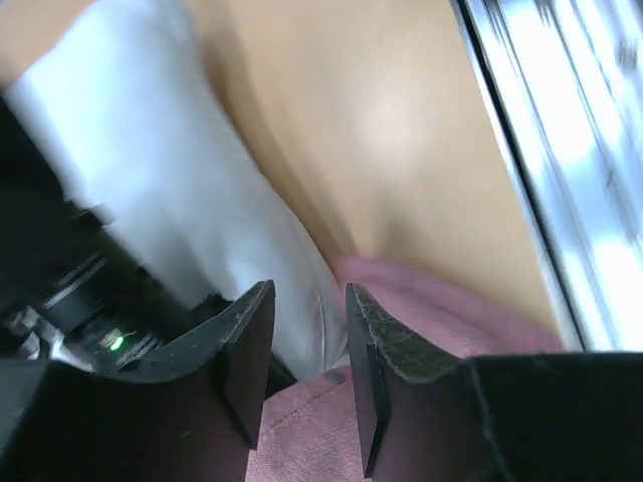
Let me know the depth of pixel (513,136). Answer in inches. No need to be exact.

11

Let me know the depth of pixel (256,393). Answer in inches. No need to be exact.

5

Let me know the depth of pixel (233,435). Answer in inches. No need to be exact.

4

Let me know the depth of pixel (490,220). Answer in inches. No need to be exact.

12

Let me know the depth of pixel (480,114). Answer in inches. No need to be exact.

12

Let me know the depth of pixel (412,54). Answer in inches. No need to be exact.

13

